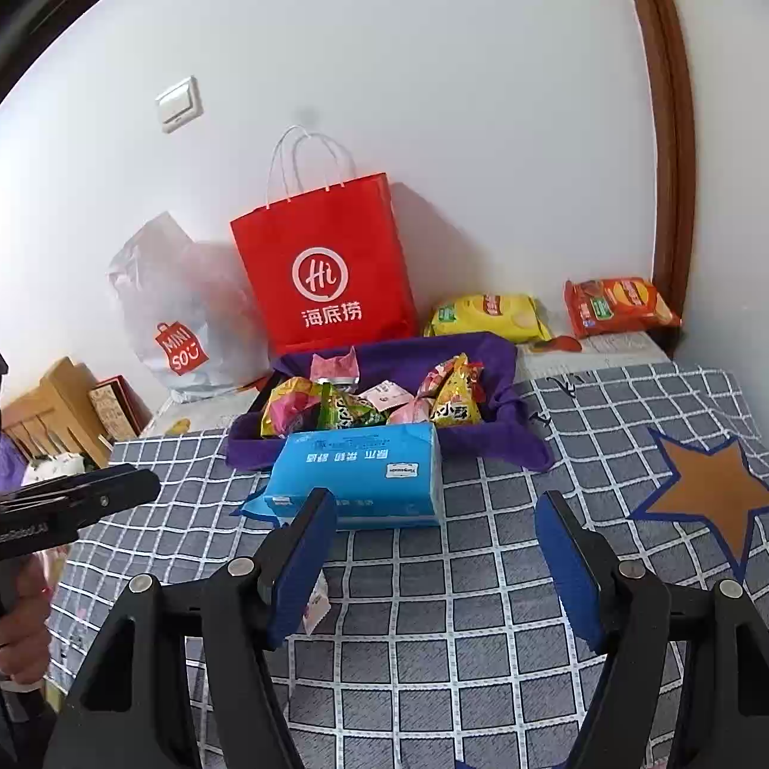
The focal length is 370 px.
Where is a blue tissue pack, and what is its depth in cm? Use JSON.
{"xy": [380, 472], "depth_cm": 29.9}
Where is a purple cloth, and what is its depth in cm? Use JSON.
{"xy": [403, 362], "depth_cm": 53.0}
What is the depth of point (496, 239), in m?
0.555
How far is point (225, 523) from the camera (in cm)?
33.7
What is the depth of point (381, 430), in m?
0.337
